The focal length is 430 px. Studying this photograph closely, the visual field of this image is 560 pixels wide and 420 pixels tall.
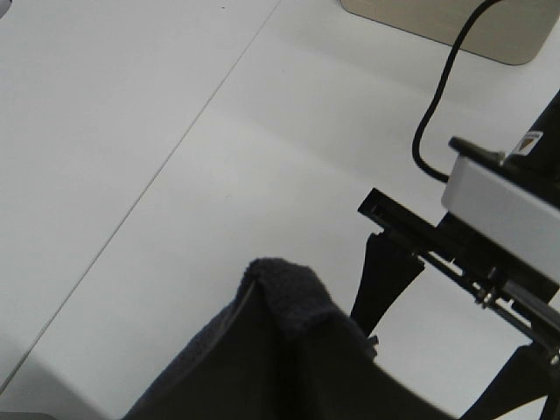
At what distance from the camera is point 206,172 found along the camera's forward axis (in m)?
0.662

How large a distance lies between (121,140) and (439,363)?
574mm

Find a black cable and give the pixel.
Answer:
(437, 98)

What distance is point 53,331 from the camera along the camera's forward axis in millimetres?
608

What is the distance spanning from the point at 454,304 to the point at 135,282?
42.0 cm

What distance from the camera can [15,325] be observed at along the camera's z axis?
62.4 centimetres

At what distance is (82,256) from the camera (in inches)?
25.47

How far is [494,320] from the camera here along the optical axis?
49.1cm

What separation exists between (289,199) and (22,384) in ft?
1.436

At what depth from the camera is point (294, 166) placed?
631mm

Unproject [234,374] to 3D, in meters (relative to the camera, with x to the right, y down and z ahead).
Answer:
(-0.007, 0.030, 0.071)

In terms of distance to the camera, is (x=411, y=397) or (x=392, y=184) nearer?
(x=411, y=397)

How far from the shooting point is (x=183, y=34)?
0.797 m

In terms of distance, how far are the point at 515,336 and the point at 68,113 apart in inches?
30.04

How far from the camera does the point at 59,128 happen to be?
767mm

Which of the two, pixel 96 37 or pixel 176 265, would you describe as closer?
pixel 176 265

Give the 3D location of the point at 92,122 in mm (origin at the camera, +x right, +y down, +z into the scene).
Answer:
(-323, -118, 754)
